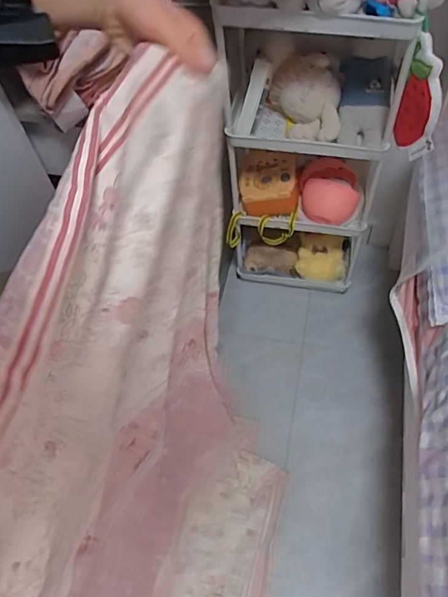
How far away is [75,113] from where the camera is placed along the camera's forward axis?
2.373ft

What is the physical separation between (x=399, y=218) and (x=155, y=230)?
4.222 feet

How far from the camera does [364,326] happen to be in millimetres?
1431

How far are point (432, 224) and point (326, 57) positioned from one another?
0.397 m

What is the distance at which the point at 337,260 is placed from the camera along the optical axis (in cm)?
146.7

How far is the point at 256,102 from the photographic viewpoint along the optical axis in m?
0.934

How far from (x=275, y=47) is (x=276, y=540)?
109.3cm

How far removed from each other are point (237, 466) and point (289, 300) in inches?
20.70

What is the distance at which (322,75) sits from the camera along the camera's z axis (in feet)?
3.039

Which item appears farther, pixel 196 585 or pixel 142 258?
pixel 196 585

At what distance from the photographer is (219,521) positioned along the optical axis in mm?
1184

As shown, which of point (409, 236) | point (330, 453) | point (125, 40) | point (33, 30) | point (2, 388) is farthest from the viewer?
point (330, 453)

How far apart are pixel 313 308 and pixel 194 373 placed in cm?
69.5

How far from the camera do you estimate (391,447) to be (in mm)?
1212

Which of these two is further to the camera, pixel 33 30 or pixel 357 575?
pixel 357 575

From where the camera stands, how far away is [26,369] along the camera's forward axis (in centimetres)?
31.7

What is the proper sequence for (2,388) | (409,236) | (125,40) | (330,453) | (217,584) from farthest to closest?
(330,453)
(217,584)
(409,236)
(125,40)
(2,388)

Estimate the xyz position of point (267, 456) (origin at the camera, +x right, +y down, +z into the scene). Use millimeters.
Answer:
(114, 396, 1250)

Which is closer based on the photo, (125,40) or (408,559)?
(125,40)

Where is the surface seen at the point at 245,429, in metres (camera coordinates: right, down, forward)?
(0.059, 0.330, 1.251)

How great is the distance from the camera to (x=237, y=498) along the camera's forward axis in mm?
1197

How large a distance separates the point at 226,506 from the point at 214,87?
1.040 m

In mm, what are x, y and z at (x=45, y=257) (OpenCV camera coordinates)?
(-121, -29, 332)
